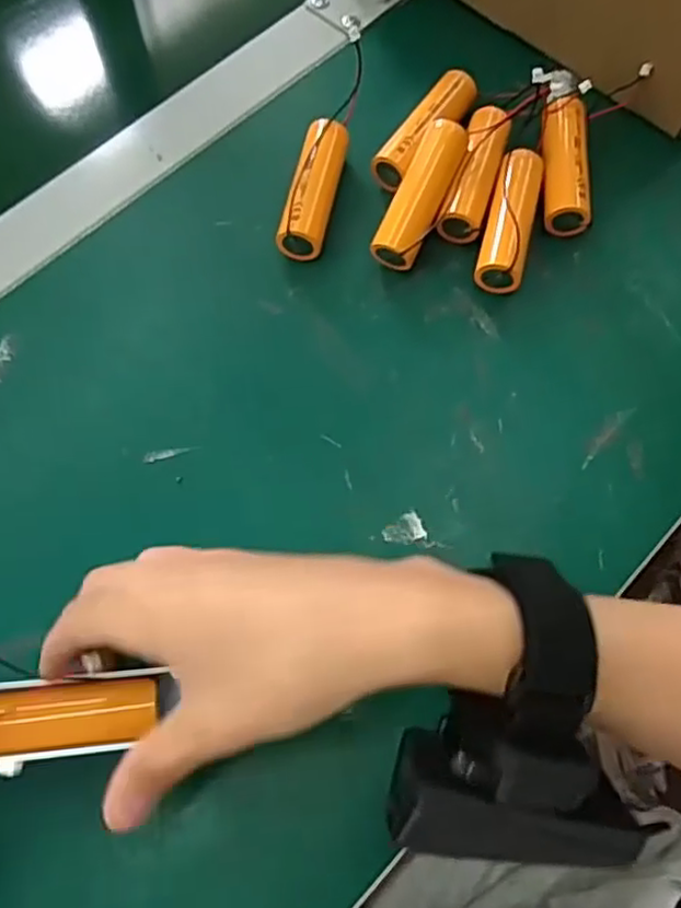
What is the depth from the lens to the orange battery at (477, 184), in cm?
35.7
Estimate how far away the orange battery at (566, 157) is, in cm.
36.3
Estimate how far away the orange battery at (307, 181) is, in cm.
35.2
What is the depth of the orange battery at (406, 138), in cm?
37.1
